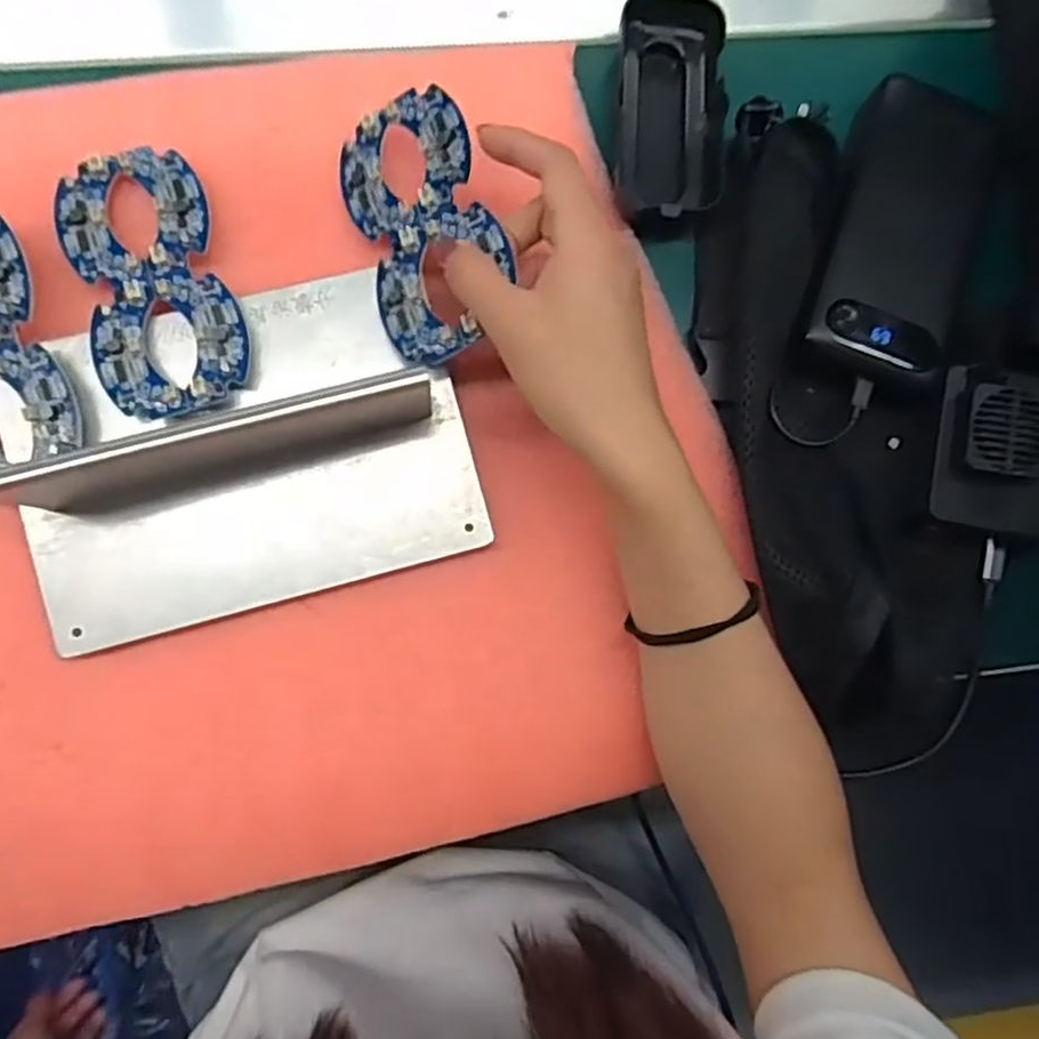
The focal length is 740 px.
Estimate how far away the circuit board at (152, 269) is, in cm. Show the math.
Opposite edges: (117, 153), (192, 414)
Real span ≈ 12.2 cm
Span in the image = √((192 − 117)² + (414 − 153)²) = 272 px
Distance from the camera = focal length × real span ÷ span in the image = 740 × 12.2 ÷ 272 = 33.2 cm
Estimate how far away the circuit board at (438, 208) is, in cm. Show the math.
Opposite edges: (383, 107), (471, 346)
Real span ≈ 11.5 cm
Span in the image = √((471 − 383)² + (346 − 107)²) = 255 px
Distance from the camera = focal length × real span ÷ span in the image = 740 × 11.5 ÷ 255 = 33.4 cm
